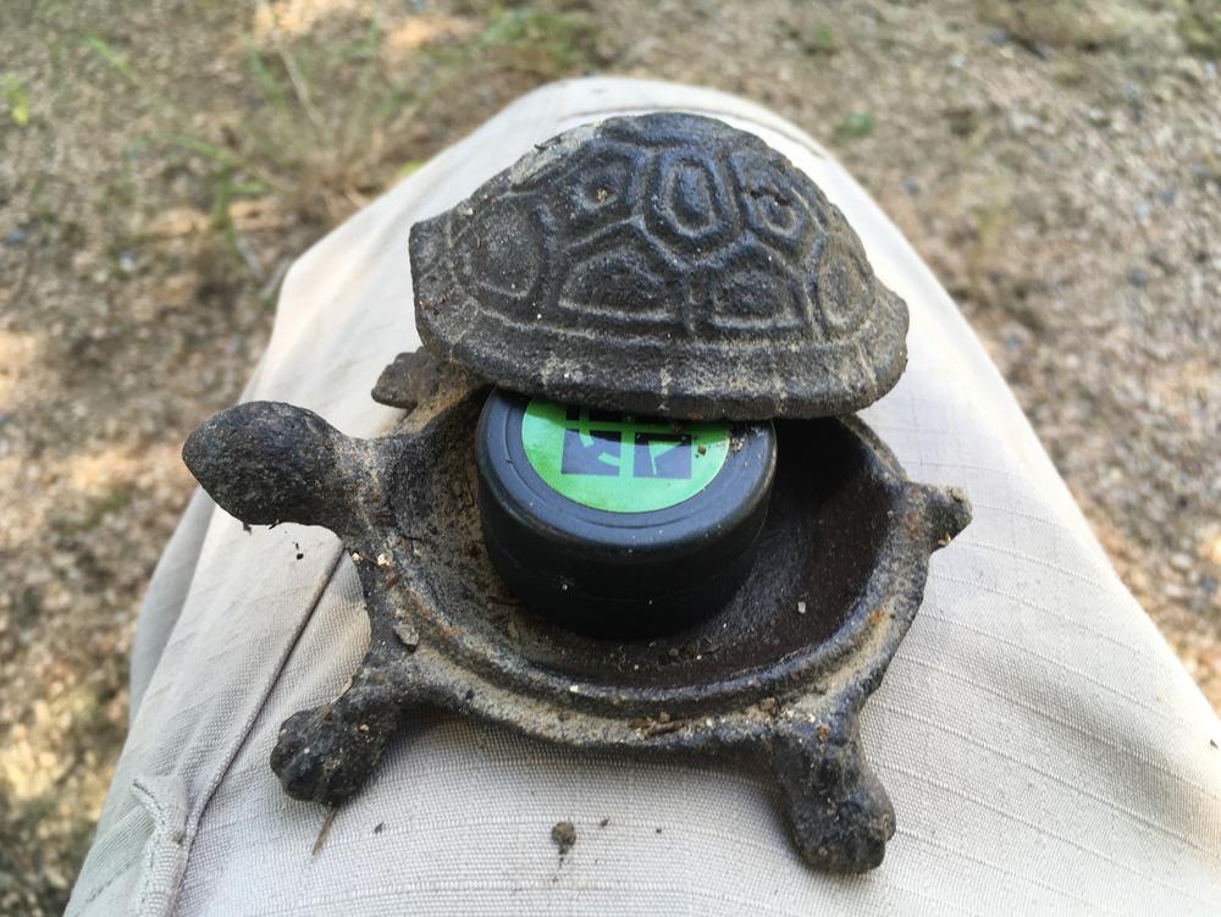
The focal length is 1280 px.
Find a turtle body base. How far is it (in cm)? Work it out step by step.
Pixel: (592, 681)
Edge pixels: (195, 474), (885, 663)
Size in the image = √((885 - 195)² + (663 - 474)²) = 715 px
Actual size ≈ 12.9 cm
Depth = focal length · actual size / size in the image = 1280 · 12.9 / 715 = 23.1 cm
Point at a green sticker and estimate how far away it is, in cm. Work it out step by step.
Pixel: (622, 457)
Edge pixels: (521, 442), (722, 467)
Size in the image = √((722 - 521)² + (467 - 442)²) = 203 px
Actual size ≈ 3.6 cm
Depth = focal length · actual size / size in the image = 1280 · 3.6 / 203 = 22.7 cm
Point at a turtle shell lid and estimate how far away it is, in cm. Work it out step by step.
Pixel: (659, 277)
Edge pixels: (410, 244), (905, 314)
Size in the image = √((905 - 410)² + (314 - 244)²) = 500 px
Actual size ≈ 9.0 cm
Depth = focal length · actual size / size in the image = 1280 · 9.0 / 500 = 23.0 cm
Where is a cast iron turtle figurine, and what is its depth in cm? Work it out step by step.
Pixel: (653, 358)
Edge pixels: (568, 743), (696, 120)
Size in the image = √((696 - 568)² + (743 - 120)²) = 636 px
Actual size ≈ 11.5 cm
Depth = focal length · actual size / size in the image = 1280 · 11.5 / 636 = 23.1 cm
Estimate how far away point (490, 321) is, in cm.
23.5
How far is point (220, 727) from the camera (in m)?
0.25
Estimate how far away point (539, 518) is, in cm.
22.1
